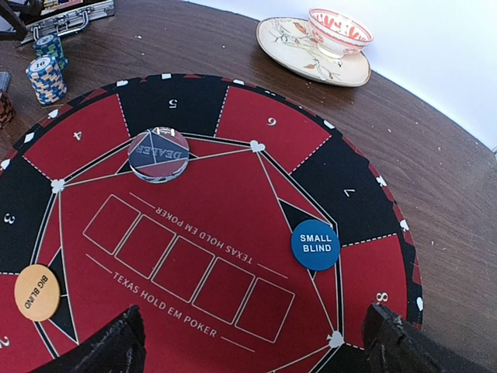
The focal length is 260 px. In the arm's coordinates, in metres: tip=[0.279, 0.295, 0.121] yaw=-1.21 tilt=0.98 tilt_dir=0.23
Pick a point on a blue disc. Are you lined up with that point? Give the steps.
Blue disc: at (316, 245)
Spot straight below the gripper: (231, 327)
Gap right in the picture ≈ 0.075 m
Gap up in the picture ≈ 0.071 m
Picture right, in the arm's axes = (cos(yaw), sin(yaw)) = (cos(-1.21), sin(-1.21)) = (0.353, -0.936)
Picture up, in the arm's axes = (-sin(yaw), cos(yaw)) = (0.936, 0.353)
Move = gap right * picture right + gap up * picture up = 0.075 * (0.353, -0.936) + 0.071 * (0.936, 0.353) = (0.093, -0.045) m
Target = tip + move = (0.279, 0.295) + (0.093, -0.045) = (0.372, 0.250) m
Distance to move = sqrt(0.093^2 + (-0.045)^2) = 0.103 m
Lined up (within 0.02 m)? 0.103 >= 0.02, so no
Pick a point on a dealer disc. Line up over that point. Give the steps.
Dealer disc: at (159, 151)
Spot straight below the gripper: (231, 327)
Gap right in the picture ≈ -0.075 m
Gap up in the picture ≈ 0.153 m
Picture right, in the arm's axes = (cos(yaw), sin(yaw)) = (cos(-1.21), sin(-1.21)) = (0.353, -0.936)
Picture up, in the arm's axes = (-sin(yaw), cos(yaw)) = (0.936, 0.353)
Move = gap right * picture right + gap up * picture up = -0.075 * (0.353, -0.936) + 0.153 * (0.936, 0.353) = (0.117, 0.124) m
Target = tip + move = (0.279, 0.295) + (0.117, 0.124) = (0.396, 0.419) m
Distance to move = sqrt(0.117^2 + 0.124^2) = 0.170 m
Lined up before the move (within 0.02 m)? 0.170 >= 0.02, so no
